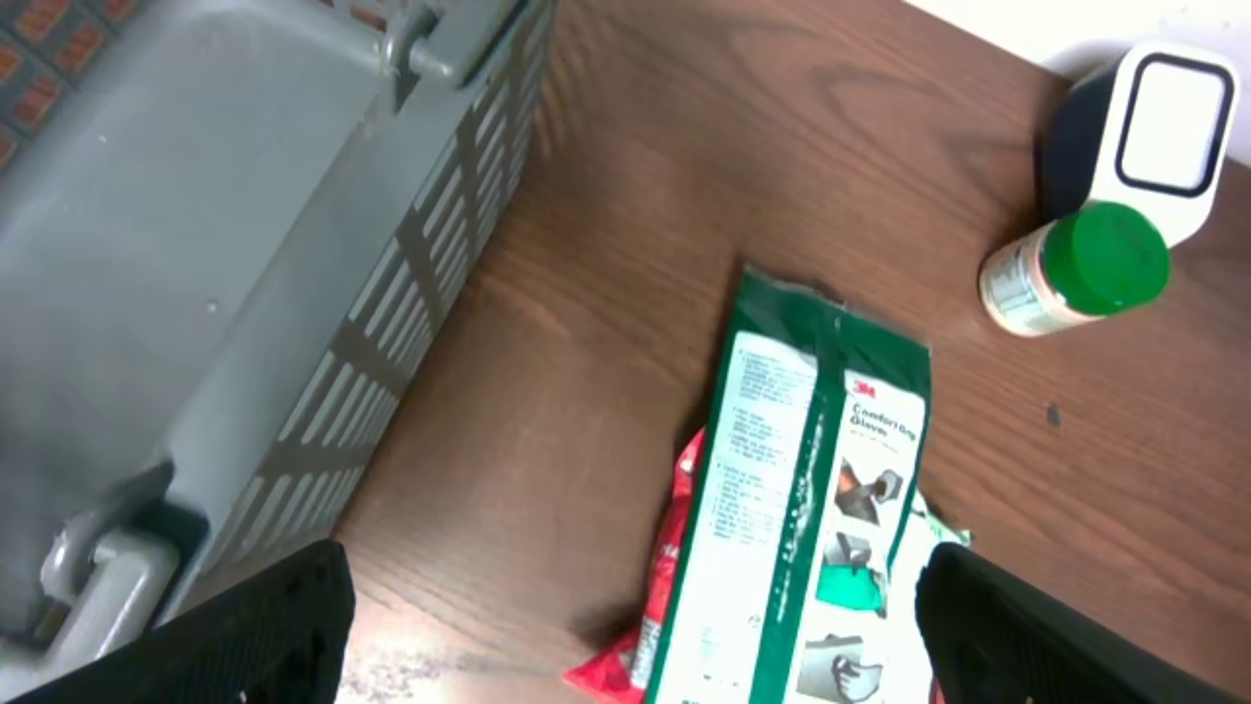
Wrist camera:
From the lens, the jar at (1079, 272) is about 36.6cm away.
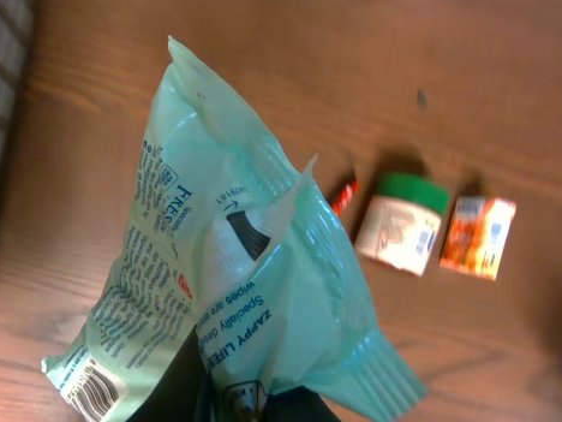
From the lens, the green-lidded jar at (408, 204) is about 34.8cm away.
